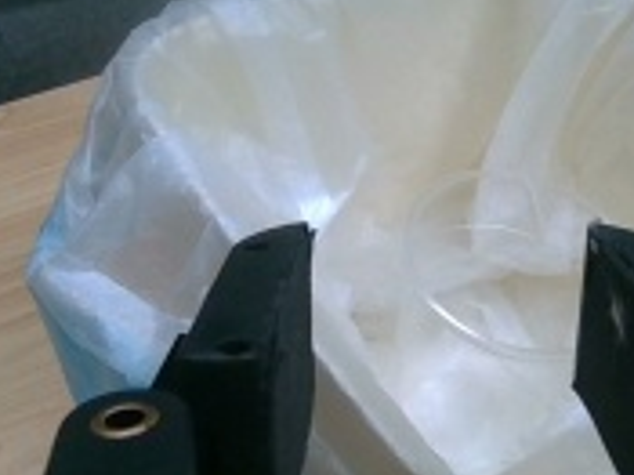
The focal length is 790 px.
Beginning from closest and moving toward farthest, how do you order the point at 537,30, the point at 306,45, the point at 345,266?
the point at 306,45 < the point at 537,30 < the point at 345,266

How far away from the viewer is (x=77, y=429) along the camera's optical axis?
6.8 cm

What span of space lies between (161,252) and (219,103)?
6.0 cm

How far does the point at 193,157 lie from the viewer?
17.9cm

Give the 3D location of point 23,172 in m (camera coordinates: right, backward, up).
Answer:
(-0.133, -0.368, 0.030)

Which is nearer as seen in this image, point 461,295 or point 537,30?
point 537,30

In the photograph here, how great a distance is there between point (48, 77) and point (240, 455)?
4.678 ft

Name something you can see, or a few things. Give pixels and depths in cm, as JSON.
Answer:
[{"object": "white bin", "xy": [472, 357], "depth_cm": 29.4}]

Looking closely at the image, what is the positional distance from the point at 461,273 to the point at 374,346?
0.047m

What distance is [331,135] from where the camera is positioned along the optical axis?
24.4cm

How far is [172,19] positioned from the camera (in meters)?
0.206

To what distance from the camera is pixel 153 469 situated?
0.208 ft

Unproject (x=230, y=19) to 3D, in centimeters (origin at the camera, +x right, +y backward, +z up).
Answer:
(-2.3, -21.1, 5.7)

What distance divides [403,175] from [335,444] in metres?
0.163

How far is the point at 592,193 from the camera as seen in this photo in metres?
0.274

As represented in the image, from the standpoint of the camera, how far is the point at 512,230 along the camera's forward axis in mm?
290

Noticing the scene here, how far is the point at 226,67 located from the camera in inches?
8.42
